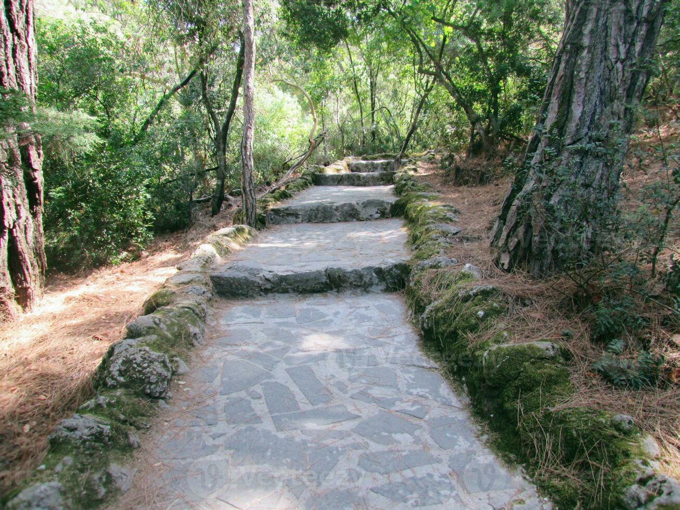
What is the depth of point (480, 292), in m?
2.736
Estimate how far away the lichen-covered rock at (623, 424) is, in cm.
157.0
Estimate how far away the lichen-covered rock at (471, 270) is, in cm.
308.0
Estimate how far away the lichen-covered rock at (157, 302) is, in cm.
323.4
